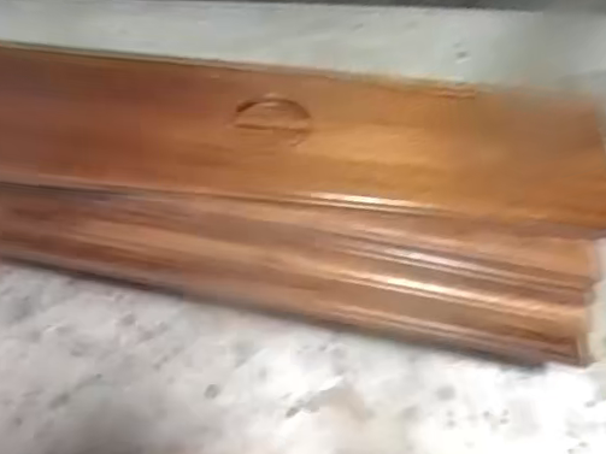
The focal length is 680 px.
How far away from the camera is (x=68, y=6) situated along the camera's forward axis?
0.987m

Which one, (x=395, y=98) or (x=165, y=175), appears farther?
(x=395, y=98)

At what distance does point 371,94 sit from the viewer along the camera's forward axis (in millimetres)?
669

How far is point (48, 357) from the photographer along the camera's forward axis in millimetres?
621

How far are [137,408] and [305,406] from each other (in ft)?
0.501

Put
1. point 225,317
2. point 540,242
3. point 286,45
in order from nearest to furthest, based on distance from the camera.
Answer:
1. point 540,242
2. point 225,317
3. point 286,45

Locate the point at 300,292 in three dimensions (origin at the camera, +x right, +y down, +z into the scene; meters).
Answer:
(-0.002, 0.058, 0.608)

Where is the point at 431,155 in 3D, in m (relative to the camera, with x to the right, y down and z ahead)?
(0.118, -0.065, 0.630)

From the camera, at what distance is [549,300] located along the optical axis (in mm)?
591

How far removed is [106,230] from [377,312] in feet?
0.836

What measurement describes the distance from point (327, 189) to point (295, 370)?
0.173 metres

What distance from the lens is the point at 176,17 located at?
994mm

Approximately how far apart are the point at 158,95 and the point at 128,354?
0.246 meters

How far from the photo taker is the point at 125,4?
3.298 feet

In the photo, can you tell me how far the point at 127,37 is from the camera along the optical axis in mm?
955

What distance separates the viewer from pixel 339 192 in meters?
0.609

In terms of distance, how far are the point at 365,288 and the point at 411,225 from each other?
0.224 ft

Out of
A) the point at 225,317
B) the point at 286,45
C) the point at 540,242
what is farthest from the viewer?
the point at 286,45

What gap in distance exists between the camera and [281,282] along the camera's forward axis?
60.8cm

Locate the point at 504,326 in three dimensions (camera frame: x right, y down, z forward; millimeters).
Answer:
(174, 87, 601)

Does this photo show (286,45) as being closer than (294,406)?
No

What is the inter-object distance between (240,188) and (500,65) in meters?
0.564
